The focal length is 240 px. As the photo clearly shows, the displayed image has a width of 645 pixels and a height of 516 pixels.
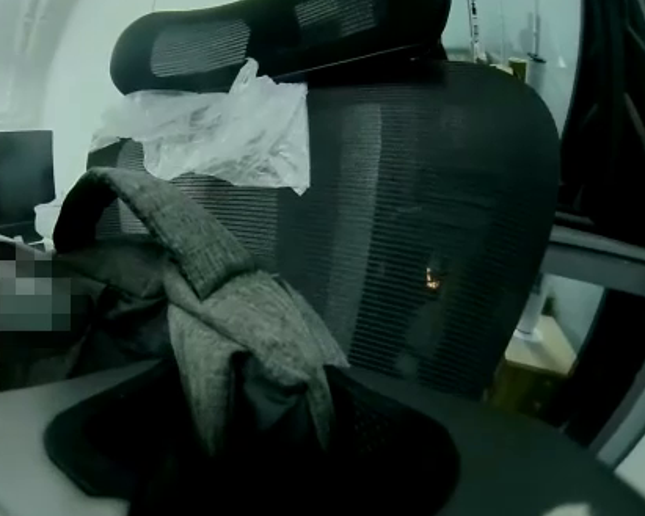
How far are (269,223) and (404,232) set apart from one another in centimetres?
13.8

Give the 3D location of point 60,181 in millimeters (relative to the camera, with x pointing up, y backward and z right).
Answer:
(351, -605, -1125)

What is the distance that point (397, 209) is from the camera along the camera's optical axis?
22.7cm

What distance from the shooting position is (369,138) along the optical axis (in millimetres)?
216

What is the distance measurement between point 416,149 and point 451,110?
1.91 inches

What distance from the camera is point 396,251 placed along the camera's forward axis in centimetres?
23.6

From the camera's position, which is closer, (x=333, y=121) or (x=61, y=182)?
(x=333, y=121)

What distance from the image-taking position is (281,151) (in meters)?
0.21

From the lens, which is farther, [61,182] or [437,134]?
[61,182]

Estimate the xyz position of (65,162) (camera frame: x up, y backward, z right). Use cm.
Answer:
(44.3, -60.7, -111.0)

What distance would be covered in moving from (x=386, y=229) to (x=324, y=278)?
0.263ft

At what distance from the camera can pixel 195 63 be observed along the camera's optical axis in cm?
19.6

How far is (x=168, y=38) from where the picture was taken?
0.17m

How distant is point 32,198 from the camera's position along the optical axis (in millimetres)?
468

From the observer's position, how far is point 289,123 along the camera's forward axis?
0.21 m

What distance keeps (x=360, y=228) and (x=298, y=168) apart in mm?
82

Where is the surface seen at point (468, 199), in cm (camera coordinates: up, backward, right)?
(5.0, -21.0, 13.4)

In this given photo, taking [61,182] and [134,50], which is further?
[61,182]

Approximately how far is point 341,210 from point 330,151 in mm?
60

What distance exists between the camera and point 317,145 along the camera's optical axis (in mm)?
226

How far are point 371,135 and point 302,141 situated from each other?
65 millimetres
